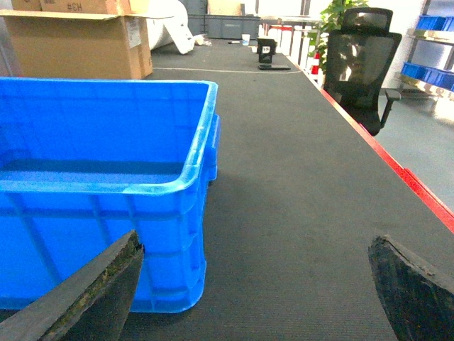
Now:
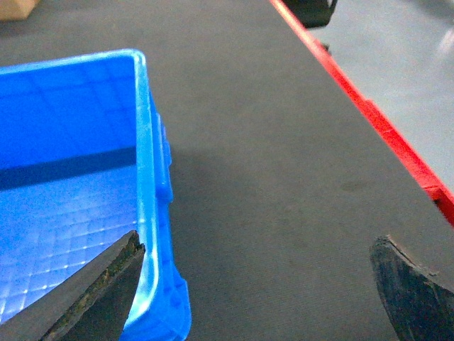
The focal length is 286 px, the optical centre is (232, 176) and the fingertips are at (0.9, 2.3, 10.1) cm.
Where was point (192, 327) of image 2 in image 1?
[202, 298]
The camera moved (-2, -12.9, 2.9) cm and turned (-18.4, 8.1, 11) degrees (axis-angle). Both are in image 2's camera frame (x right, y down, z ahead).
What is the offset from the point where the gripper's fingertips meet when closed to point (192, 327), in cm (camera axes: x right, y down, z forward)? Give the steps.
Same point in image 1: (202, 298)
Lens distortion: small
Without the rotation = (202, 298) rotated by (18.4, -8.1, -11) degrees = (178, 208)
Shift in y = 208 - 327 = -119 px
Pixels from centre = 208 - 176 = 32 px
Depth = (focal length * move down - pixels from centre * move ahead) / shift = (286 * (-12.9) - 32 * 2.9) / (-119) = (-3689.4 - 92.8) / (-119) = -3782.2 / (-119) = 31.8 cm
Right of the camera = (x - centre x) * depth / focal length = (192 - 232) * 31.8 / 286 = -4.4 cm
Down from the camera = (y - centre y) * depth / focal length = (327 - 176) * 31.8 / 286 = 16.8 cm
From the fingertips = (right, down, depth) - fingertips = (-4.4, 16.8, 31.8) - (0.9, 2.3, 10.1) = (-5.3, 14.5, 21.7) cm
Between the fingers? no
